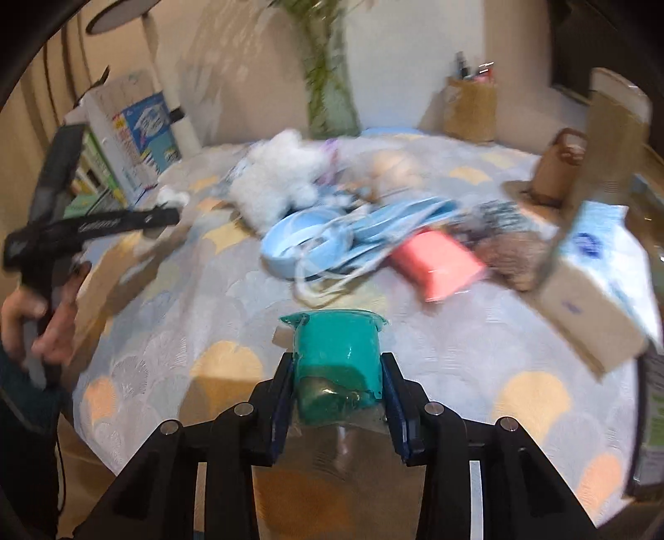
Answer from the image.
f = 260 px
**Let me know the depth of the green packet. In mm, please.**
101 mm.

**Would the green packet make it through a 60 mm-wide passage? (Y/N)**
Y.

